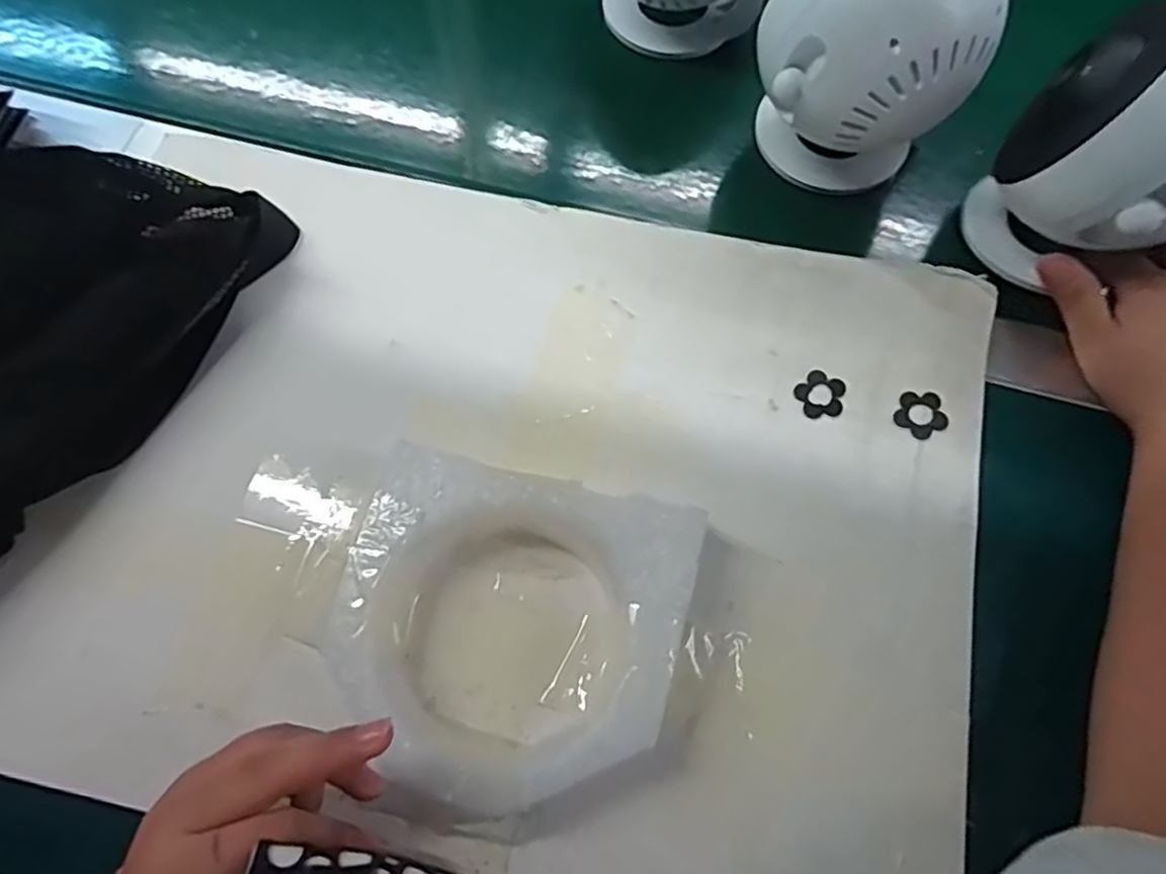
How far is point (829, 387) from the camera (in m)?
0.36
